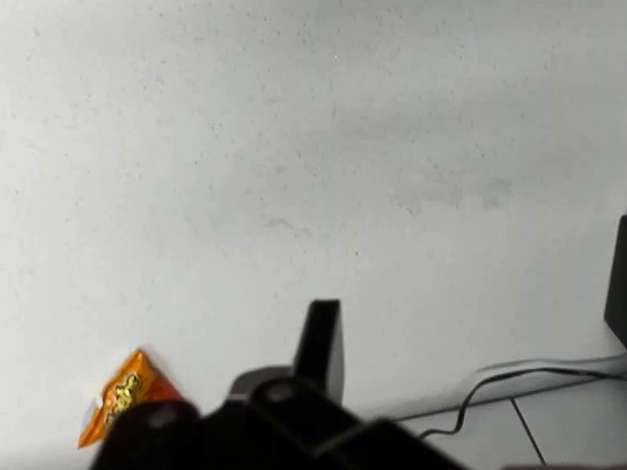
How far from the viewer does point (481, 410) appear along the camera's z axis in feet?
2.936

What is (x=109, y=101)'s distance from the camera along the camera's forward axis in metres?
0.626

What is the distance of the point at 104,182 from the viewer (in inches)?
26.26

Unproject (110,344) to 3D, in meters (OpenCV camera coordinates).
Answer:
(-0.222, 0.122, 0.769)

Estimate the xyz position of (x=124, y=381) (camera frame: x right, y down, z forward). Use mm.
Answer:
(-206, 162, 762)

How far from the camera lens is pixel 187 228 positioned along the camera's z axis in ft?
2.309

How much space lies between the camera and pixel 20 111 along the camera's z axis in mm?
623

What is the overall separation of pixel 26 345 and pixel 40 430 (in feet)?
0.428

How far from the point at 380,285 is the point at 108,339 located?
30.6cm

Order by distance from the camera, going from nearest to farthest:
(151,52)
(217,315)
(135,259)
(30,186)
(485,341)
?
(151,52), (30,186), (135,259), (217,315), (485,341)

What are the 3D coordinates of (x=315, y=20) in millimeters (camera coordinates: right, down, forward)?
(3, -193, 606)

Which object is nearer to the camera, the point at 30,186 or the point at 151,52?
the point at 151,52

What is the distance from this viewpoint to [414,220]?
2.395 feet

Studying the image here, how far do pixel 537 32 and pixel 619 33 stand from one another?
0.294ft

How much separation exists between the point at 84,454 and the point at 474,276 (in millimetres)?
524

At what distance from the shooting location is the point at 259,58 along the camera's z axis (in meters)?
0.619

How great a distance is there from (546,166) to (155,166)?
409 mm

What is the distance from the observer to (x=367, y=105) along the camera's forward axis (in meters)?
0.653

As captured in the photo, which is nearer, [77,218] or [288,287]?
[77,218]

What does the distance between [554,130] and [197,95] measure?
36.7cm

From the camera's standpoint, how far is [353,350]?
819mm

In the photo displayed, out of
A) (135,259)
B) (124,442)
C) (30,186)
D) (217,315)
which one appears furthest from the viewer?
(217,315)
